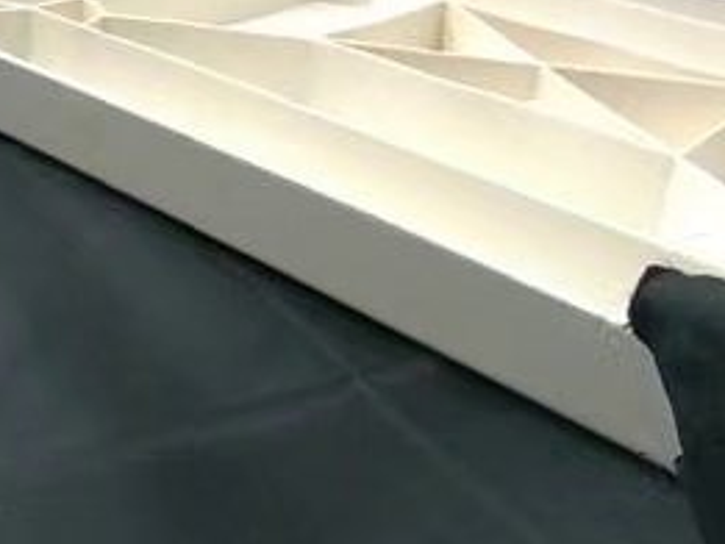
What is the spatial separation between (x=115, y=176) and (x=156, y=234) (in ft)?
0.13

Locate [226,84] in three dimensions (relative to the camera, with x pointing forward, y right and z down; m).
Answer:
(0.439, -0.054, -0.073)

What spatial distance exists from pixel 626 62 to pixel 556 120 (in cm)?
10.6

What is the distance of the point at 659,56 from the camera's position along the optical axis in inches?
22.18

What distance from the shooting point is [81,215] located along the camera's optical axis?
0.40 m

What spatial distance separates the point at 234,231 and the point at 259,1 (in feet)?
0.90

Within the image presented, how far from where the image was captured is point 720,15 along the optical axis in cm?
60.0

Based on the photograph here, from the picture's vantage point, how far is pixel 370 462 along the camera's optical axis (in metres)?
0.29

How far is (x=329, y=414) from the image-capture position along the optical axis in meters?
0.31

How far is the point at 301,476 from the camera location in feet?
0.94

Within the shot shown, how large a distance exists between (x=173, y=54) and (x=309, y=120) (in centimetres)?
11.1

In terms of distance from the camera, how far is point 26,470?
0.904ft

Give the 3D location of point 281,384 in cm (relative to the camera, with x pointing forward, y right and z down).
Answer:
(32.1, -2.3, 3.1)

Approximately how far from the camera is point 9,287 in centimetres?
35.1

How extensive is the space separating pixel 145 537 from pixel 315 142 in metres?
0.19

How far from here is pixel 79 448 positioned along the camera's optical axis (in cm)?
28.6

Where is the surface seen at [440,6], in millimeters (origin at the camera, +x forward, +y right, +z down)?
(566, 37, -131)
